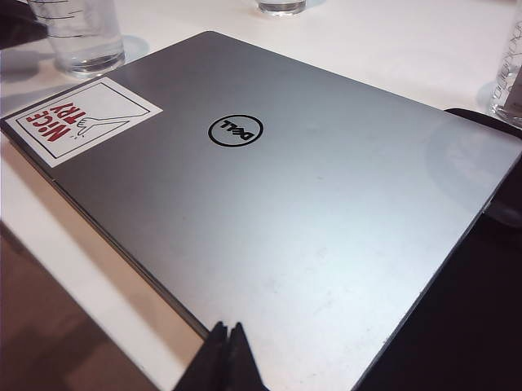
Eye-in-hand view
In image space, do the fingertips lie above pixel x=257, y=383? yes
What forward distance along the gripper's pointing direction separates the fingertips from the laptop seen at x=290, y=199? 12.0 centimeters
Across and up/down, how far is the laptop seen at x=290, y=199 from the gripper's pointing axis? 2.1 centimeters right, 3.3 centimeters down
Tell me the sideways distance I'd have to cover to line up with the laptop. 2.1 centimeters right
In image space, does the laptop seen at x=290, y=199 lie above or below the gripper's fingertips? above
